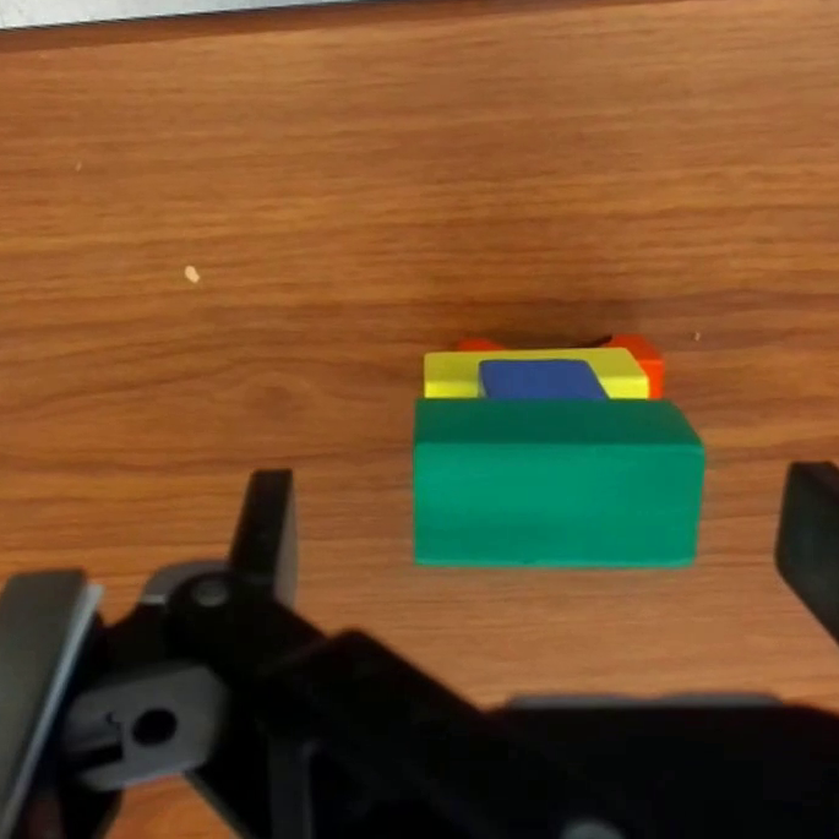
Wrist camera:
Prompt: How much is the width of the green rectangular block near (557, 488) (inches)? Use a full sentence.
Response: In reality, the green rectangular block near (557, 488) is 1.5 inches wide.

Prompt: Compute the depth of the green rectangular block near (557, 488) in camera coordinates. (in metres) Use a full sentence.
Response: The estimated depth of the green rectangular block near (557, 488) from the camera is 0.189 metres.

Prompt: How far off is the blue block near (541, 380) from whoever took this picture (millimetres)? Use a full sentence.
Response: From the lens, the blue block near (541, 380) is about 231 millimetres away.

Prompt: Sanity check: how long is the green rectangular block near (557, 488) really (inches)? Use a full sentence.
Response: The estimate for the length of the green rectangular block near (557, 488) is 2.3 inches.

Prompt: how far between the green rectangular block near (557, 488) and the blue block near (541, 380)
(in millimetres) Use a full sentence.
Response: Taking depth into account, the green rectangular block near (557, 488) and the blue block near (541, 380) are 48 millimetres apart.

